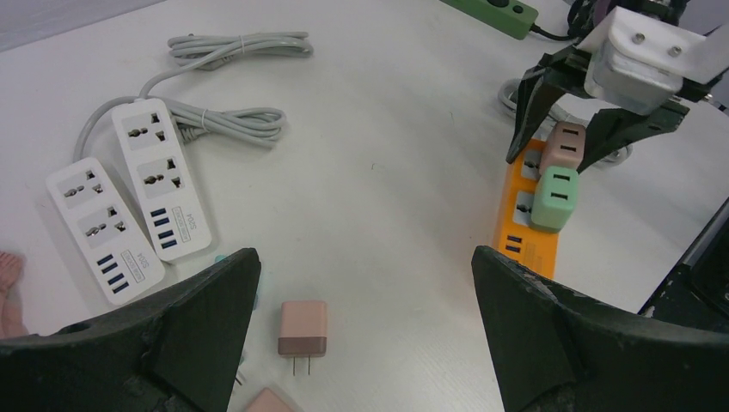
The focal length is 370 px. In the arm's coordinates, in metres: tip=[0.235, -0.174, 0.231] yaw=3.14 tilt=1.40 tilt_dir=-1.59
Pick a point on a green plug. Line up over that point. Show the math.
Green plug: pixel (555, 195)
Spot straight below the gripper: (346, 344)
Gap right in the image ≈ 0.158 m
Gap up in the image ≈ 0.093 m
Image right, in the arm's axes = (cos(yaw), sin(yaw)) = (cos(3.14), sin(3.14)) = (-1.000, 0.002)
Image up, in the arm's axes = (-sin(yaw), cos(yaw)) = (-0.002, -1.000)
Move = gap right · image right + gap up · image up = 0.158 · (-1.000, 0.002) + 0.093 · (-0.002, -1.000) = (-0.158, -0.093) m
New position = tip + move = (0.235, -0.174) + (-0.158, -0.093) = (0.077, -0.267) m
Length of the move = √((-0.158)² + (-0.093)²) = 0.183 m
Lined up to begin with (within 0.02 m)? 0.183 ≥ 0.02, so no
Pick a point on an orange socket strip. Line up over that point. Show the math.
Orange socket strip: pixel (527, 245)
Spot straight below the gripper: (346, 344)
Gap right in the image ≈ 0.152 m
Gap up in the image ≈ 0.071 m
Image right, in the arm's axes = (cos(yaw), sin(yaw)) = (cos(3.14), sin(3.14)) = (-1.000, 0.002)
Image up, in the arm's axes = (-sin(yaw), cos(yaw)) = (-0.002, -1.000)
Move = gap right · image right + gap up · image up = 0.152 · (-1.000, 0.002) + 0.071 · (-0.002, -1.000) = (-0.152, -0.071) m
New position = tip + move = (0.235, -0.174) + (-0.152, -0.071) = (0.083, -0.245) m
Length of the move = √((-0.152)² + (-0.071)²) = 0.168 m
Lined up to begin with (within 0.02 m)? 0.168 ≥ 0.02, so no
